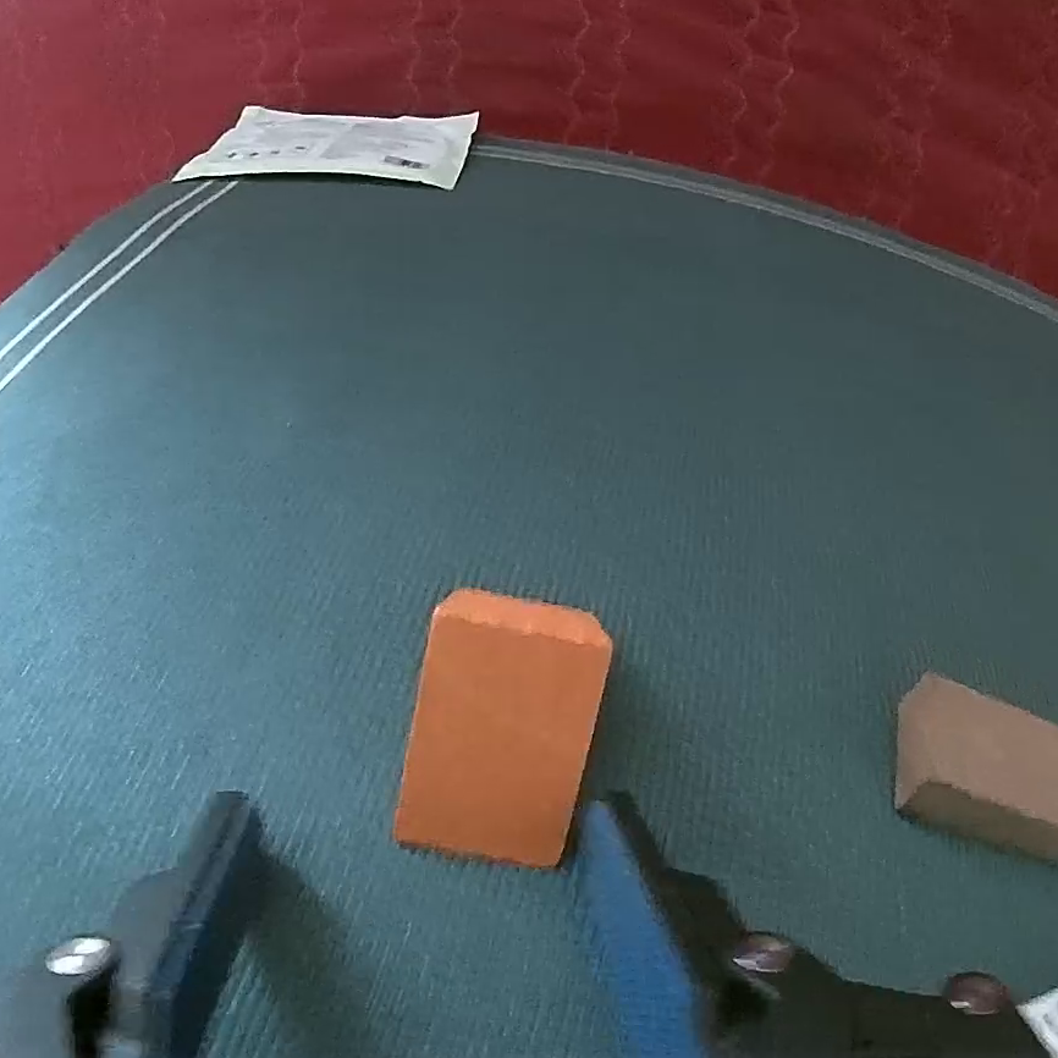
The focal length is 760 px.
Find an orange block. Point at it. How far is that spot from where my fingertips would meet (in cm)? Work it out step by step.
Where the fingertips would meet: pixel (427, 805), depth ≈ 13.1 cm
Orange block: pixel (516, 677), depth ≈ 11.7 cm
Forward = object depth - fingertip depth = 11.7 - 13.1 = -1.4 cm
Right of the fingertips ≈ 1.4 cm
Down from the fingertips ≈ -2.4 cm
Straight-line distance = sqrt(forward^2 + right^2 + down^2) = sqrt((-1.4)^2 + 1.4^2 + (-2.4)^2) = 3.1 cm
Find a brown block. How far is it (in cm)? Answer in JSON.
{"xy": [984, 770], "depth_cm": 12.0}
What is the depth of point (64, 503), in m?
0.181
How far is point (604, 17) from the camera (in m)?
0.331
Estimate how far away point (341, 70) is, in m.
0.386
